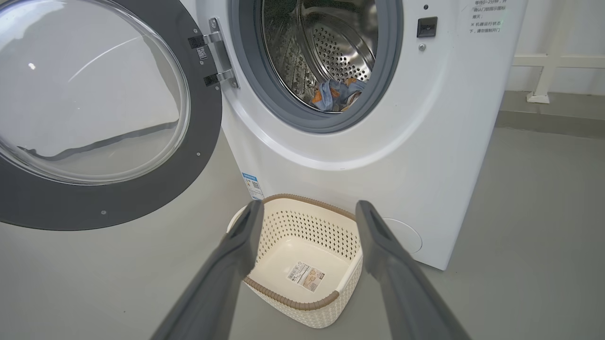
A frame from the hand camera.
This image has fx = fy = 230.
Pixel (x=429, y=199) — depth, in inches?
around 15.2 inches

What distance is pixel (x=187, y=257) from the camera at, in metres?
around 0.631 metres

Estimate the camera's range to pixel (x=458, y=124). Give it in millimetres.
around 295 millimetres

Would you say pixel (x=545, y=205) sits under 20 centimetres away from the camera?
no

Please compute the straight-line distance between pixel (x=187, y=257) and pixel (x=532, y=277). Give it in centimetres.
around 79.4 centimetres

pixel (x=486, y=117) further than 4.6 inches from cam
yes

